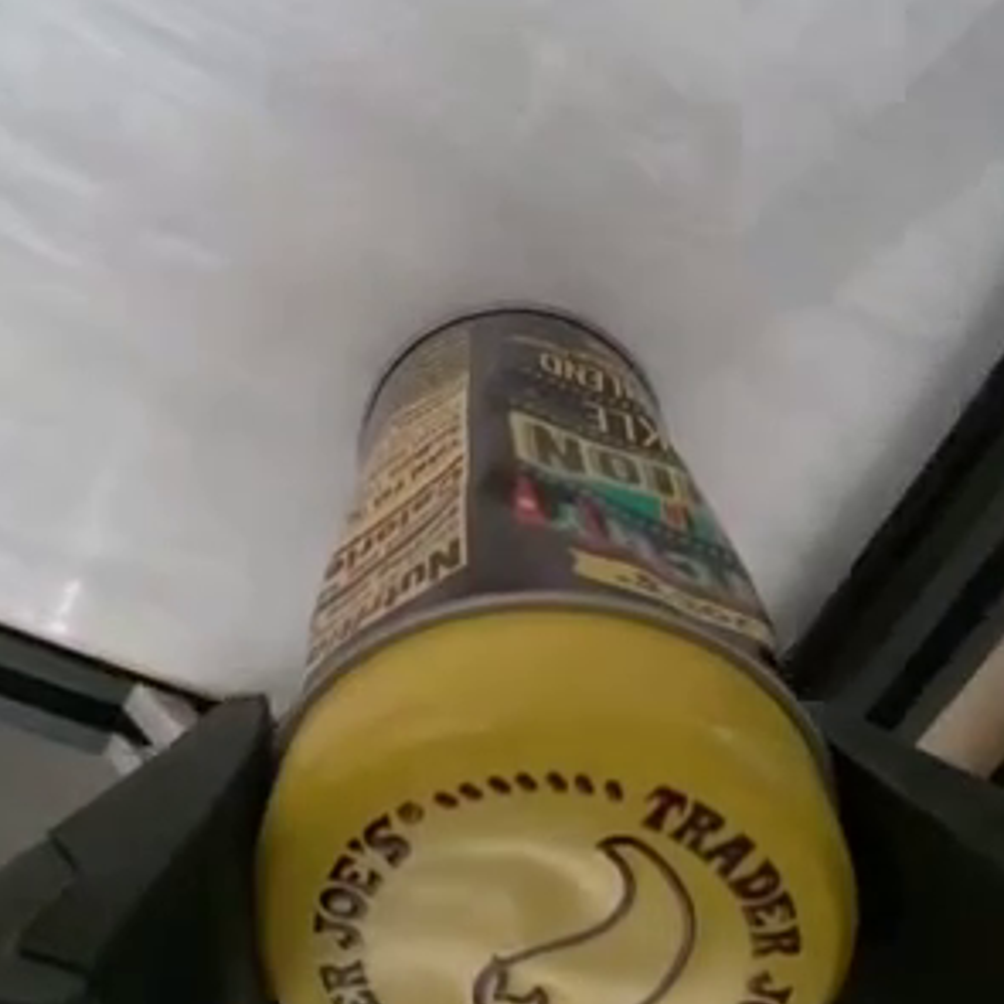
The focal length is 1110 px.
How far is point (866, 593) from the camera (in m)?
0.198
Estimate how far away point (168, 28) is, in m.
0.154
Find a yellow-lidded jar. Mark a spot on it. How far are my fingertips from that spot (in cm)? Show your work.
Where the fingertips would meet: at (530, 744), depth ≈ 10.9 cm
Yellow-lidded jar: at (556, 757), depth ≈ 7.7 cm
Ahead = object depth - fingertip depth = 7.7 - 10.9 = -3.2 cm
Right of the fingertips ≈ -0.1 cm
Down from the fingertips ≈ -0.5 cm
Distance = √(ahead² + right² + down²) = √((-3.2)² + (-0.1)² + (-0.5)²) = 3.2 cm
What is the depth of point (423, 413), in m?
0.139
